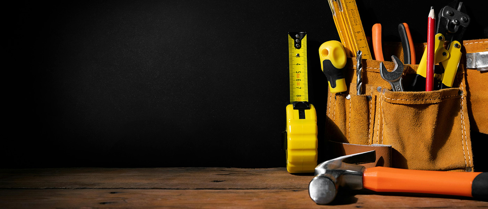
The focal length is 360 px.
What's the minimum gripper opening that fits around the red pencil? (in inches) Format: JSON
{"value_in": 0.3}
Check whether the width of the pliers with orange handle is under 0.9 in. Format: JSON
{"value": false}
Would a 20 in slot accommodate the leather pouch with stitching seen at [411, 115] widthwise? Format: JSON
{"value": true}
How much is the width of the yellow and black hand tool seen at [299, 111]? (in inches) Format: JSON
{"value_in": 1.4}
